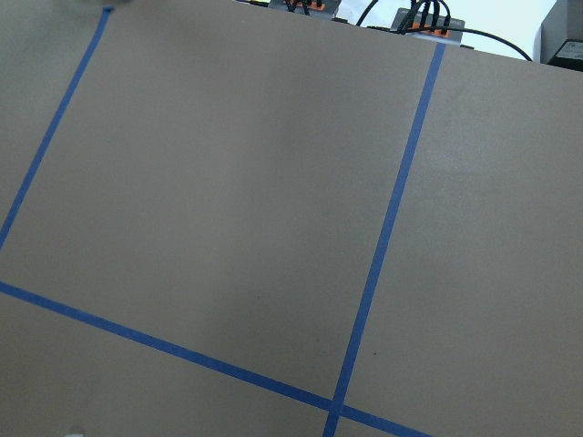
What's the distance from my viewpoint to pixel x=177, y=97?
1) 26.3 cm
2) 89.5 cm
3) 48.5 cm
3
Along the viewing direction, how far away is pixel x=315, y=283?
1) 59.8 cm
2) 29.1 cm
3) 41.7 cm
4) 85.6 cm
3
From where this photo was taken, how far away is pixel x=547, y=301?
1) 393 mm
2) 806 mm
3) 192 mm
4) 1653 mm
1
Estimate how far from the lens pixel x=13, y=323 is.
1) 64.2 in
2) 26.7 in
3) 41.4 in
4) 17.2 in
4
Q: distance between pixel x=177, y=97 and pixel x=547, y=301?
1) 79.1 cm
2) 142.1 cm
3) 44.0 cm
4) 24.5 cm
3
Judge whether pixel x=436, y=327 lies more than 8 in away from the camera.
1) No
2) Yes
2
